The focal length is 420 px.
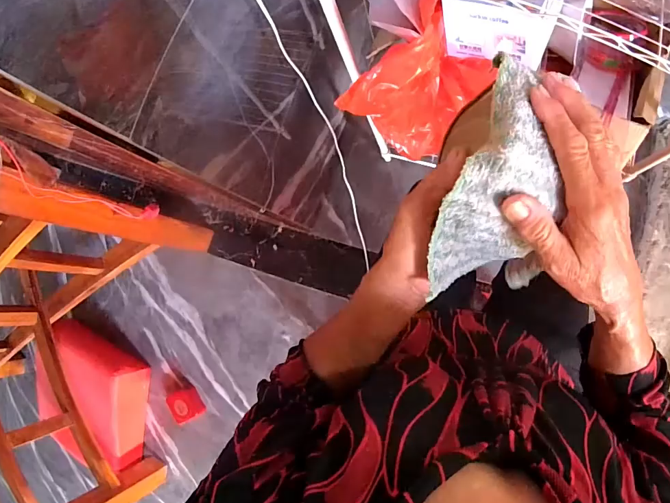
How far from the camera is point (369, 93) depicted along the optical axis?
509mm

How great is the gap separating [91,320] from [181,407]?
1.653 feet

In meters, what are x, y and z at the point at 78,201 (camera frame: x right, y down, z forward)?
(-0.511, -0.091, 0.713)

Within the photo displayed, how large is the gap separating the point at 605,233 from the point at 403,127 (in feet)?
1.107

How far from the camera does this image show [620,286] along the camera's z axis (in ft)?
0.749

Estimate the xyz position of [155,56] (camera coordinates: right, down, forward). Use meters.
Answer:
(-0.229, -0.225, 0.437)

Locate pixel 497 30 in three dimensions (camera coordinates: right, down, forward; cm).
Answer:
(18.9, -27.8, 44.7)

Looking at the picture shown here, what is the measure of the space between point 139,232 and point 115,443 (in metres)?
0.776

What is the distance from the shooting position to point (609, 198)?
0.699 ft

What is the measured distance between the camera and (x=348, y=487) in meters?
0.217

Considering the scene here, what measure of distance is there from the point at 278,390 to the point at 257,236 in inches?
37.09

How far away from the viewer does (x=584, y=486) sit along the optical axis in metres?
0.203

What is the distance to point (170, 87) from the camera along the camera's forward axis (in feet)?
1.589

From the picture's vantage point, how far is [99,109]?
1.296 feet

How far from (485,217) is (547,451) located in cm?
16.5

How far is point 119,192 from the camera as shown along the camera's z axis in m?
1.423

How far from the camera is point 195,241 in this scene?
1.252m
